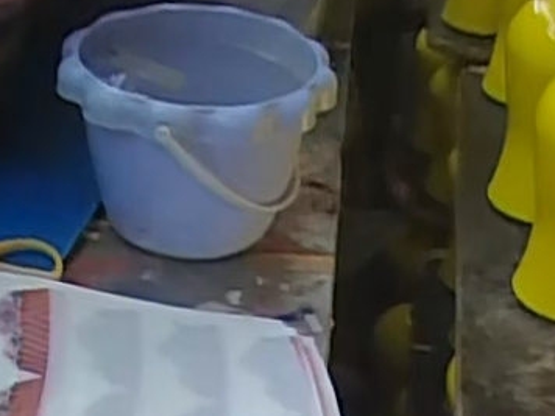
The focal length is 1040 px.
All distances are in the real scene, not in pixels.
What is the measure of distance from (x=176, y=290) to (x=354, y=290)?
2.122 ft

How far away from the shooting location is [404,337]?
1.260 metres

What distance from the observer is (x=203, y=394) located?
534 mm

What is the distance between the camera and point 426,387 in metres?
1.259

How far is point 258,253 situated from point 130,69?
0.454 ft

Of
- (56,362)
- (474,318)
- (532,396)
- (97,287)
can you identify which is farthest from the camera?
(474,318)

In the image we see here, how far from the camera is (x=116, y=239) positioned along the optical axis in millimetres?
647

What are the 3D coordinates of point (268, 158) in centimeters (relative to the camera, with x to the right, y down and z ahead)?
(-0.5, -2.8, 58.2)

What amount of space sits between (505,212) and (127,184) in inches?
15.36

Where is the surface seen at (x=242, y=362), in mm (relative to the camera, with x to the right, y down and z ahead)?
(-19, 84, 562)

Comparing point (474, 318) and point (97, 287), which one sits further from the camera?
point (474, 318)

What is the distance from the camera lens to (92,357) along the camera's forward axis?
0.535 meters

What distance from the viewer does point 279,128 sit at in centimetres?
57.2

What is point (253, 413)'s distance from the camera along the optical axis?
0.522 meters

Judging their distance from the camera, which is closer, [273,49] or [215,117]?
[215,117]

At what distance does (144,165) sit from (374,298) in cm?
70.1

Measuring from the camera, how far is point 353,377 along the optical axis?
1235mm

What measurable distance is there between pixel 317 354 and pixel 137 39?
23.7 cm

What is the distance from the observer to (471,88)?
1186 mm

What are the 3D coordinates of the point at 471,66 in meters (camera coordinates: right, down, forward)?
(0.218, -0.159, 1.206)

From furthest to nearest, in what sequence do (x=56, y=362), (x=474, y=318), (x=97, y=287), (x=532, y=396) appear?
(x=474, y=318), (x=532, y=396), (x=97, y=287), (x=56, y=362)

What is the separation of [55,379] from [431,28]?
3.636 feet

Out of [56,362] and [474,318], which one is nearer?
[56,362]
